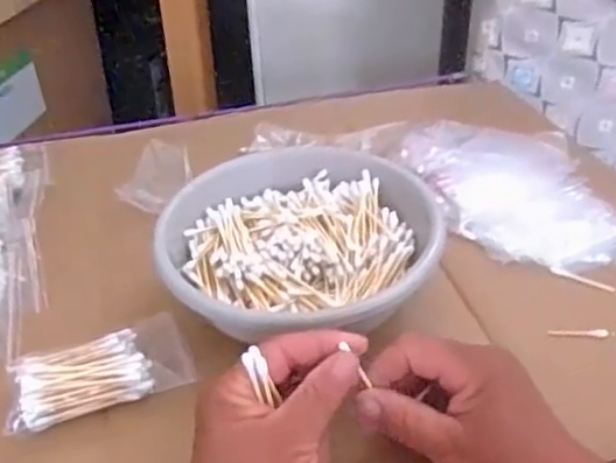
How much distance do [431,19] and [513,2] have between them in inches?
14.23

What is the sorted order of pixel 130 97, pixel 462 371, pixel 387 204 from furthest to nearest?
pixel 130 97, pixel 387 204, pixel 462 371

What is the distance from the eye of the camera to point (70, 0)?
4.001ft

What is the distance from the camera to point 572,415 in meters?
0.452

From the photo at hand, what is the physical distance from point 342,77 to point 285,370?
912 mm

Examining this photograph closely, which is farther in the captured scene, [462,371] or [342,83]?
[342,83]

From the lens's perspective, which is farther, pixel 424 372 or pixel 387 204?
pixel 387 204

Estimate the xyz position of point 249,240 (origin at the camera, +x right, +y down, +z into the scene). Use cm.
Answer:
(-4.2, 0.7, 48.4)

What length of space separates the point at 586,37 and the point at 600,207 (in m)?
0.297

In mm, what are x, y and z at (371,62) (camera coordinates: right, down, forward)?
(108, -289, 1171)

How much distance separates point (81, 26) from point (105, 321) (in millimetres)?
931

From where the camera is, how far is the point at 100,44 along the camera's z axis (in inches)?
53.12

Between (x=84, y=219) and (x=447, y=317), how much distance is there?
11.74 inches

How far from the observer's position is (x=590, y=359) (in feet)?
1.505

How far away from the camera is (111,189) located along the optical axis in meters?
0.588

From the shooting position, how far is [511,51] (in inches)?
31.71

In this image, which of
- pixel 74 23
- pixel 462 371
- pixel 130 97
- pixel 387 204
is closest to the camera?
pixel 462 371

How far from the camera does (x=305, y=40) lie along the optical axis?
1174 mm

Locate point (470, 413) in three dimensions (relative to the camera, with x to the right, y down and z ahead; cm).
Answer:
(8.1, 9.1, 33.9)

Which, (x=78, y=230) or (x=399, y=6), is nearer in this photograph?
(x=78, y=230)

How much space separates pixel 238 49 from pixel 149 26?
0.601 ft

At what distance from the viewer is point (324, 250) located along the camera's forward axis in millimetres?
482

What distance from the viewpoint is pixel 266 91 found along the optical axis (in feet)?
4.065
